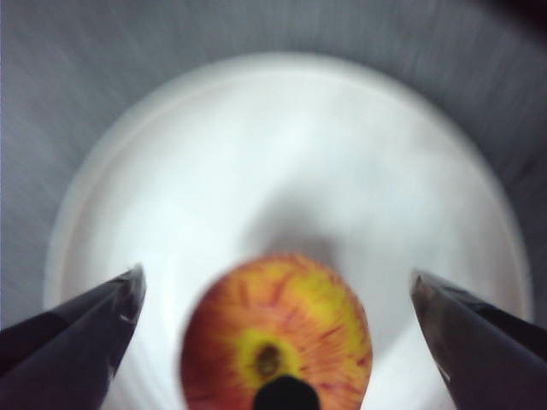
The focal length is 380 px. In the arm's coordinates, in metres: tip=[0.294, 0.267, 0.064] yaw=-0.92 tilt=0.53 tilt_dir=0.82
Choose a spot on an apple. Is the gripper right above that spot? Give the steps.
Apple: pixel (278, 337)
Where the gripper would land: (279, 278)
Gap right in the picture ≈ 0.001 m
Gap up in the picture ≈ -0.016 m
Picture right, in the arm's axes = (cos(yaw), sin(yaw)) = (cos(-0.92), sin(-0.92)) = (0.606, -0.796)
Picture up, in the arm's axes = (-sin(yaw), cos(yaw)) = (0.796, 0.606)
Move = gap right * picture right + gap up * picture up = 0.001 * (0.606, -0.796) + (-0.016) * (0.796, 0.606) = (-0.012, -0.010) m
Goal = tip + move = (0.294, 0.267) + (-0.012, -0.010) = (0.282, 0.257) m
Distance to move = sqrt((-0.012)^2 + (-0.010)^2) = 0.016 m
Lined up (within 0.02 m)? 0.016 < 0.02, so yes
